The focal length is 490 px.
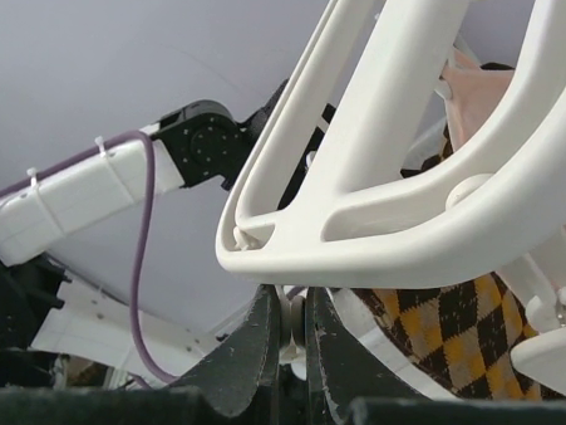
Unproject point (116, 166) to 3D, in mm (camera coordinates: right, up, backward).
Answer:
(-143, 39, -433)

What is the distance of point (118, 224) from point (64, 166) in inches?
14.98

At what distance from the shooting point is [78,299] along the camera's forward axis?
495 millimetres

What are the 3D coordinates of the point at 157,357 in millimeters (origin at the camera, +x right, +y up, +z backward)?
(-132, -153, -519)

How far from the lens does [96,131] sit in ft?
2.421

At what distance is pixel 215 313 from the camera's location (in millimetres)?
938

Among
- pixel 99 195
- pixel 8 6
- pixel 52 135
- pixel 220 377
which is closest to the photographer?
pixel 220 377

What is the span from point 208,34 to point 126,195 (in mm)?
316

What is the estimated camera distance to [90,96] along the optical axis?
2.326 feet

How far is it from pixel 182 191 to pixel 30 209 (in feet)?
1.209

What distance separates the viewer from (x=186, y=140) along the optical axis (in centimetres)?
43.3

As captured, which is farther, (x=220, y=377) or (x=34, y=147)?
(x=34, y=147)

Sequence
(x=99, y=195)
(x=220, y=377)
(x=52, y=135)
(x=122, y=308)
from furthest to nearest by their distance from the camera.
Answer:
1. (x=52, y=135)
2. (x=122, y=308)
3. (x=99, y=195)
4. (x=220, y=377)

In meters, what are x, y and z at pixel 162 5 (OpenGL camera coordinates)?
(-0.154, 0.264, -0.646)

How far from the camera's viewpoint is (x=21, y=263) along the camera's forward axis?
0.453 metres

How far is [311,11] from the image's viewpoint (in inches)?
25.67

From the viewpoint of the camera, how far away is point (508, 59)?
2.335 ft

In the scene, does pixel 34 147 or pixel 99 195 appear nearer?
pixel 99 195

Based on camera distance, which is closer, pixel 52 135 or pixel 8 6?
pixel 8 6

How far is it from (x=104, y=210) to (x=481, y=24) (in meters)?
0.562

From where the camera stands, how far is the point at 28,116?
0.724 metres

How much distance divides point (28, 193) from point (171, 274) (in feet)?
1.537

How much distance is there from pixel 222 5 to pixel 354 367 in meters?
0.637
